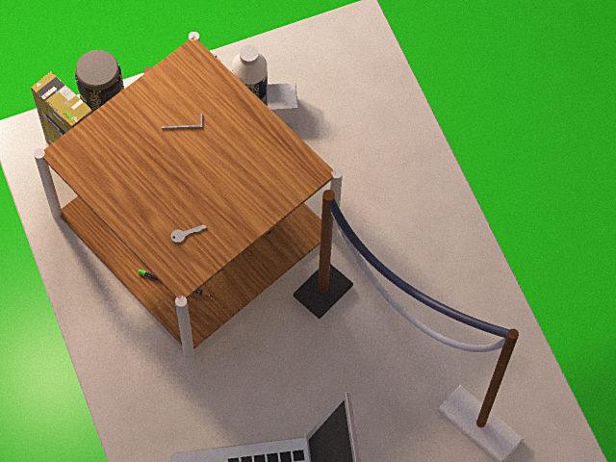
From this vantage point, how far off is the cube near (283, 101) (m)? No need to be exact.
2.5
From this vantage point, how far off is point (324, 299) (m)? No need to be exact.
2.4
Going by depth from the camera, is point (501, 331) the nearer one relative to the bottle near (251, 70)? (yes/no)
yes
